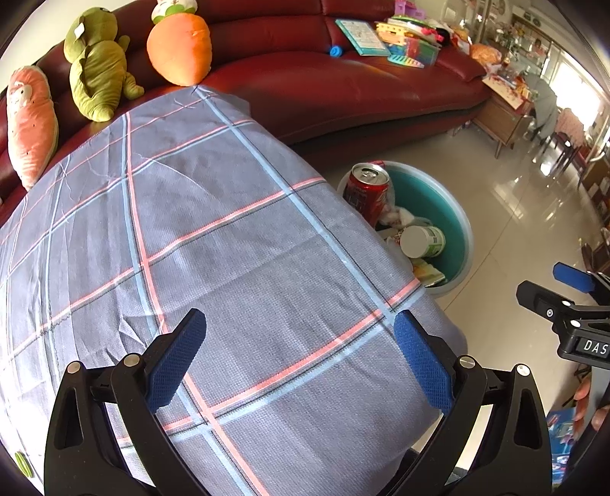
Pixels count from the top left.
What's the depth to the cloth-covered table at pixel (229, 248)? Spell it out.
=> Eight inches
Point (158, 226) and point (448, 108): which one is nearer to the camera?
=> Point (158, 226)
Need depth of point (212, 335) from the camera. Spell it out.
=> Six inches
